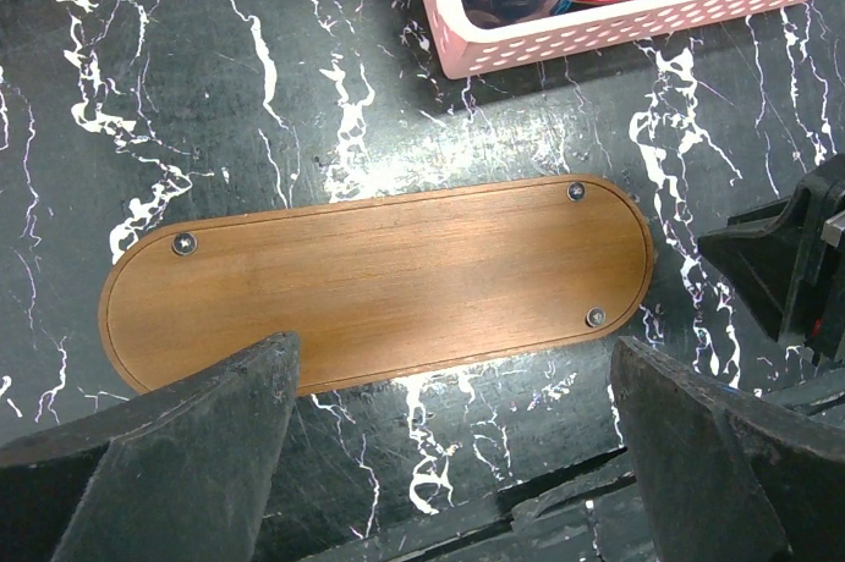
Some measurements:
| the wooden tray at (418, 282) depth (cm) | 29.7 |
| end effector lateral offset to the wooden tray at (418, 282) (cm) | 2.2 left |
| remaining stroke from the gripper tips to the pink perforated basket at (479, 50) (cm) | 17.3 |
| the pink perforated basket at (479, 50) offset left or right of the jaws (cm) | 1.1 right |
